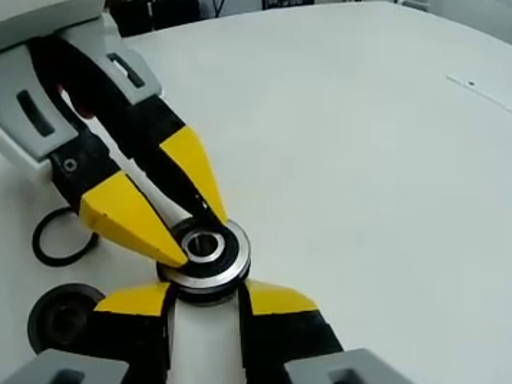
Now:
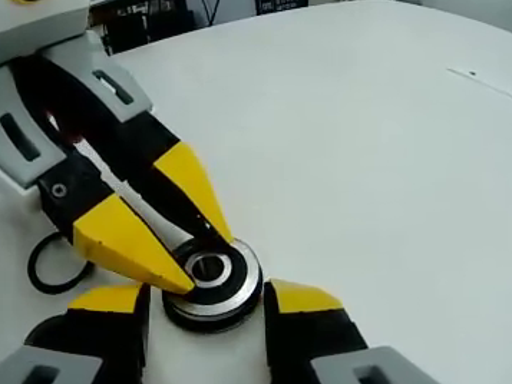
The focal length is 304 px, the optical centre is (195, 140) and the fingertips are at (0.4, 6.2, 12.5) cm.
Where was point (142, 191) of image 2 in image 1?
[147, 170]
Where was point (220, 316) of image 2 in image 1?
[209, 289]
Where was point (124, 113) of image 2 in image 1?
[134, 96]
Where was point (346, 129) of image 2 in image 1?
[344, 127]
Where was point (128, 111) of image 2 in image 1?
[139, 94]
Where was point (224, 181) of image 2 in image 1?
[224, 166]
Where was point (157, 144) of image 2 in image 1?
[163, 126]
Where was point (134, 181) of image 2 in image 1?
[140, 160]
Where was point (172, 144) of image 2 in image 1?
[178, 127]
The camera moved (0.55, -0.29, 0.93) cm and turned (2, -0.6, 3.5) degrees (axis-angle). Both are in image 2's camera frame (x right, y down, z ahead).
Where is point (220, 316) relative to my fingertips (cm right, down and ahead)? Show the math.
Match in image 1: (209, 289)
Lens distortion: too large to triangulate
Depth by eye ≈ 10.3 cm
Right of the camera ≈ 0.9 cm
Down from the camera ≈ 6.8 cm
From the fingertips = (right, down, depth) − fingertips = (0.9, 6.8, 10.3) − (0.4, 6.2, 12.5) = (0.5, 0.6, -2.2) cm
Would the fingertips close on that exact spot? yes
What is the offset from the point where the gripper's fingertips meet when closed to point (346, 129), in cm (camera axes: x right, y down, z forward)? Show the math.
Match in image 1: (344, 127)
Lens distortion: too large to triangulate
Depth by eye ≈ 21.8 cm
Right of the camera ≈ 11.8 cm
Down from the camera ≈ -0.9 cm
From the fingertips = (right, down, depth) − fingertips = (11.8, -0.9, 21.8) − (0.4, 6.2, 12.5) = (11.4, -7.1, 9.3) cm
Would the fingertips close on that exact spot? no
